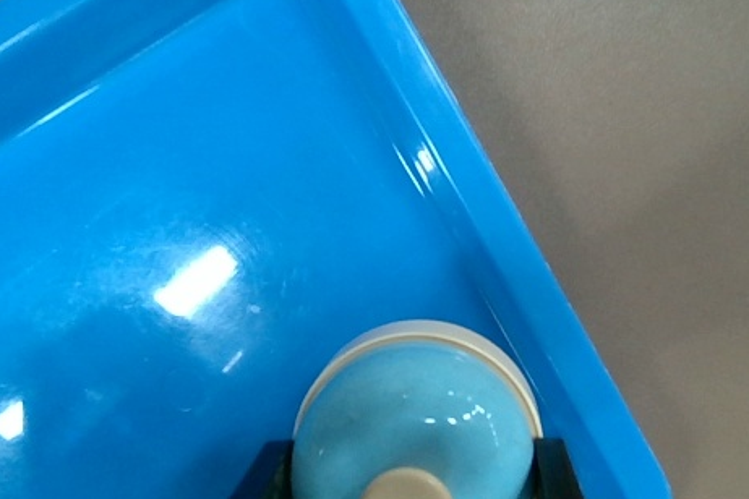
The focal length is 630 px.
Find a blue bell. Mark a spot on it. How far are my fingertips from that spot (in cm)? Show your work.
Where the fingertips would meet: pixel (413, 467), depth ≈ 16.4 cm
Blue bell: pixel (412, 470), depth ≈ 12.4 cm
Forward = object depth - fingertip depth = 12.4 - 16.4 = -4.0 cm
Right of the fingertips ≈ 0.3 cm
Down from the fingertips ≈ -1.4 cm
Total distance = √(forward² + right² + down²) = √((-4.0)² + 0.3² + (-1.4)²) = 4.2 cm
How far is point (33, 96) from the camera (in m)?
0.207
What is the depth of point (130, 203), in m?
0.221
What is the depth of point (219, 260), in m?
0.224
